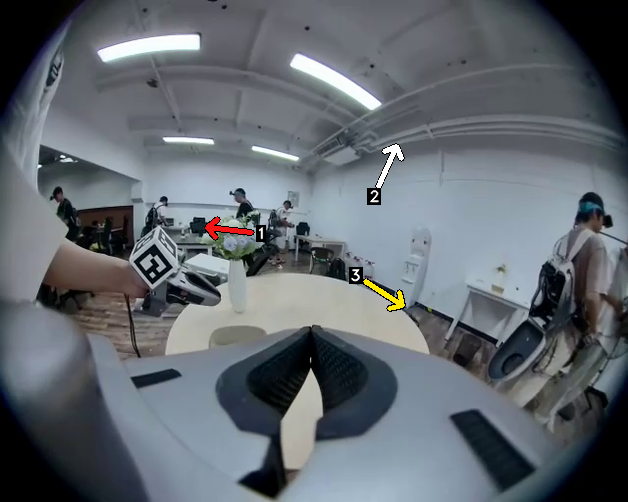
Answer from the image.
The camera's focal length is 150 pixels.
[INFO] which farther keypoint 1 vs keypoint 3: keypoint 1
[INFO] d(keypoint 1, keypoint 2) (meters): 4.75
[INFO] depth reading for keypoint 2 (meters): 2.34
